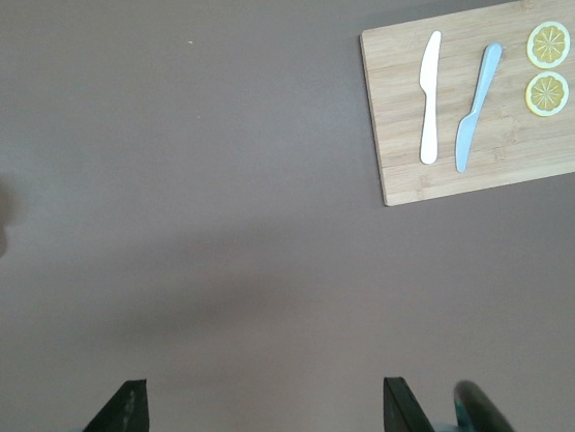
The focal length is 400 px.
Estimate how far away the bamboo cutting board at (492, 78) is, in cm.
53.3
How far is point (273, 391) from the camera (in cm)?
62.3
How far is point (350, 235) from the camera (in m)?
0.587
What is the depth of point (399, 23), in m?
0.541
